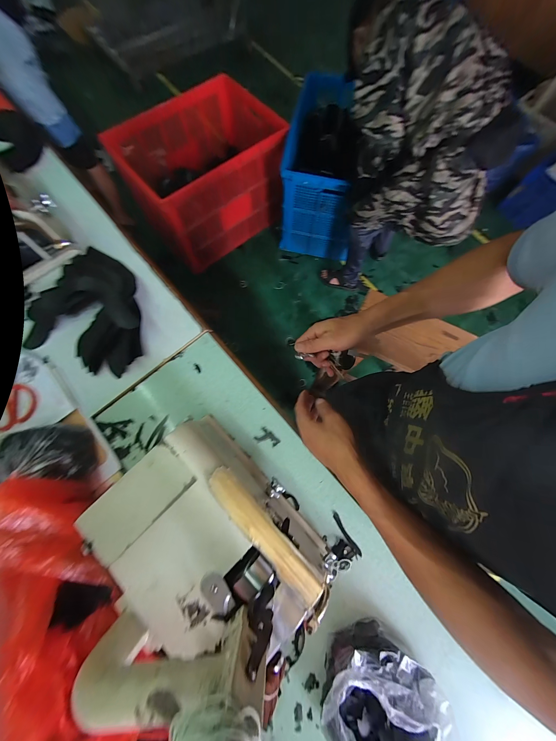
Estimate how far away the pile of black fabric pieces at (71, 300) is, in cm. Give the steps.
Endpoints: (92, 247), (93, 375)
Actual size ≈ 31.6 cm
Size in the image = √((93 - 92)² + (375 - 247)²) = 128 px
Focal length ≈ 240 px
Distance = focal length × actual size / size in the image = 240 × 31.6 / 128 = 59.2 cm
